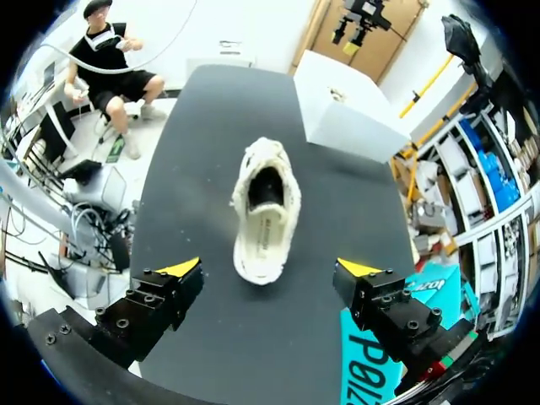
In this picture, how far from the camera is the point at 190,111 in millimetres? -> 392mm.
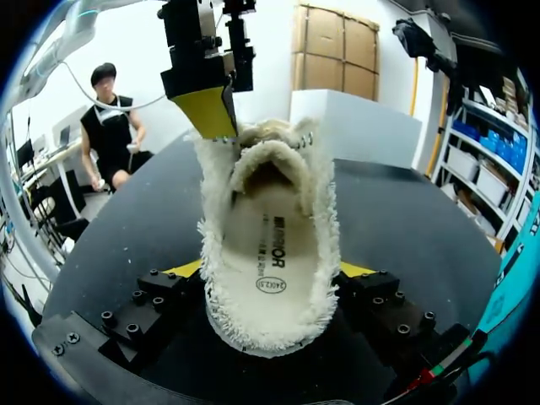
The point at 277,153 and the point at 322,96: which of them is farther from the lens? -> The point at 322,96.
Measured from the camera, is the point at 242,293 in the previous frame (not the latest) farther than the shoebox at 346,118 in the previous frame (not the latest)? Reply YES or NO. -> NO.
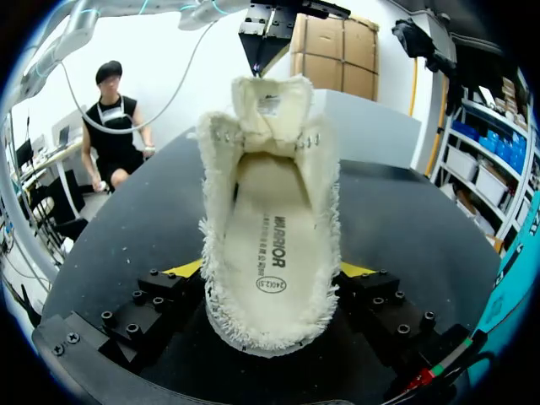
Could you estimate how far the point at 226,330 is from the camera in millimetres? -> 60mm.
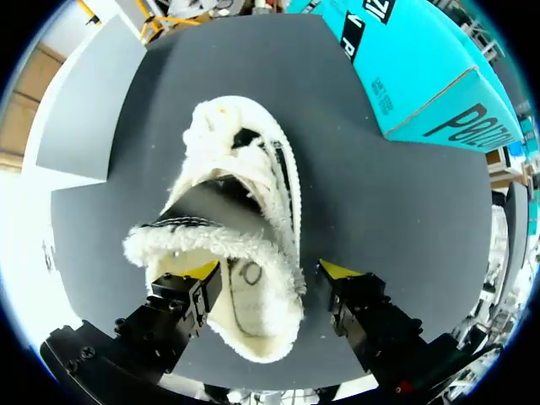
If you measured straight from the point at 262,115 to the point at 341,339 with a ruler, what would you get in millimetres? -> 270mm.
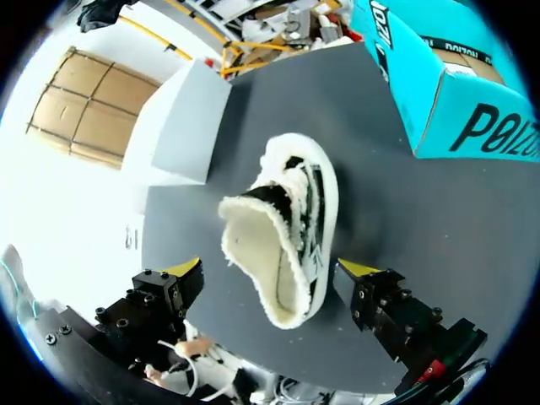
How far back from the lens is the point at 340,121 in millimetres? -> 246mm.
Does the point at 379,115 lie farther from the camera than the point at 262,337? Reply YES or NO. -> NO.
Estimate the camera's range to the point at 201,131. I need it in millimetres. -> 360mm.
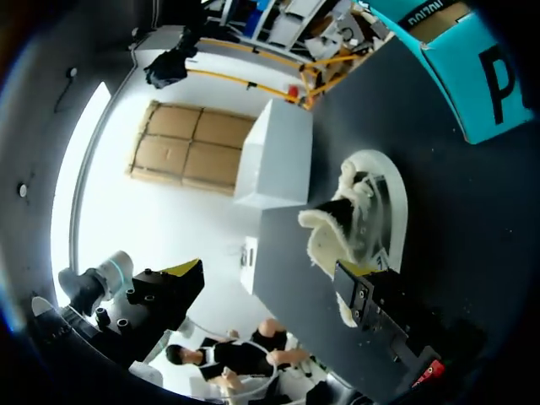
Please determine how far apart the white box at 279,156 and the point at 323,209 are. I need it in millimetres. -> 289mm.
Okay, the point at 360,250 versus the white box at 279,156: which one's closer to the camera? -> The point at 360,250.
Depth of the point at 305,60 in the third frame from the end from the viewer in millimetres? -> 189mm.
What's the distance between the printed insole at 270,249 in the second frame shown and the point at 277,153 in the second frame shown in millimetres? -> 64mm.
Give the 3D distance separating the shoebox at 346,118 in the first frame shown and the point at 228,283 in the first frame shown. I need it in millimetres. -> 412mm.
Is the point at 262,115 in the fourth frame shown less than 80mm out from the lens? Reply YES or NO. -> NO.
